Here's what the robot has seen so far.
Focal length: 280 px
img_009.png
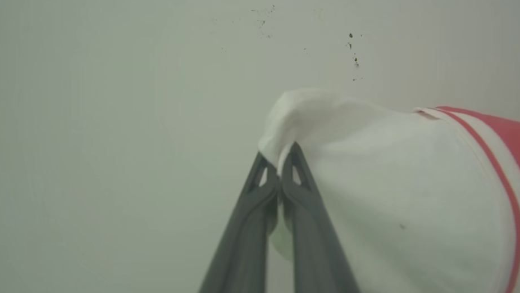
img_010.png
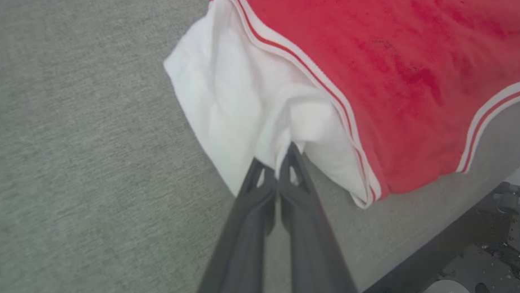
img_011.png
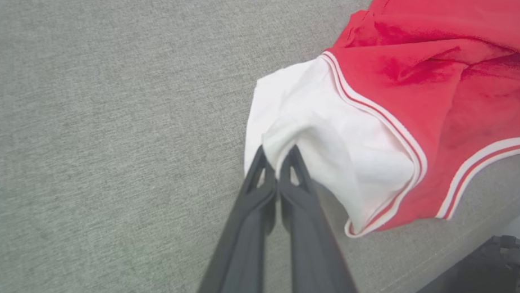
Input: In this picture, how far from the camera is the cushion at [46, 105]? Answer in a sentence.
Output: The depth of the cushion at [46, 105] is 18.9 cm.
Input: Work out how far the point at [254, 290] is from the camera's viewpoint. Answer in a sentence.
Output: The distance from the camera to the point at [254, 290] is 6.0 cm.
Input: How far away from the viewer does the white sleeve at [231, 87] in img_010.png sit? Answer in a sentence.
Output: The white sleeve at [231, 87] in img_010.png appears at a camera distance of 15.2 cm.
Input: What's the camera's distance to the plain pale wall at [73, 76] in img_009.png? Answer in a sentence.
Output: The camera is separated from the plain pale wall at [73, 76] in img_009.png by 29.1 cm.
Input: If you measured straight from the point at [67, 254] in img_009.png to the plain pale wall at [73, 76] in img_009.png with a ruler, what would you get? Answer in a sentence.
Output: The Euclidean distance from the point at [67, 254] in img_009.png to the plain pale wall at [73, 76] in img_009.png measures 18.5 cm.
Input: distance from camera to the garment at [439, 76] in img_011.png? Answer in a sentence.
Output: As far as I can tell, the garment at [439, 76] in img_011.png is 20.5 cm from the camera.
